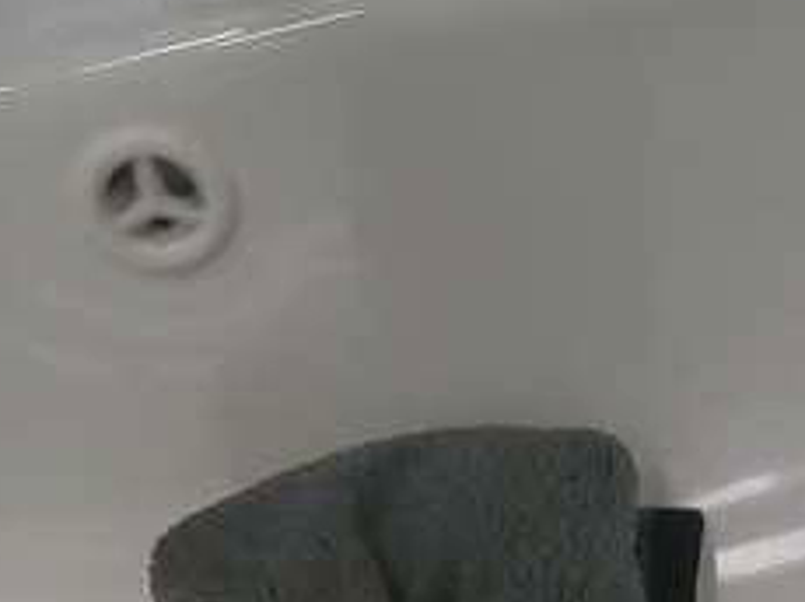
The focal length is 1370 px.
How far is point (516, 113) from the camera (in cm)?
22.1
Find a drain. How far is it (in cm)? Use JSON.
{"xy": [162, 211], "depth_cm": 23.8}
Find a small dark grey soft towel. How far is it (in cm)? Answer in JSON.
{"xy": [435, 586], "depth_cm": 22.8}
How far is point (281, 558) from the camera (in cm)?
22.7
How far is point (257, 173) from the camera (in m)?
0.233
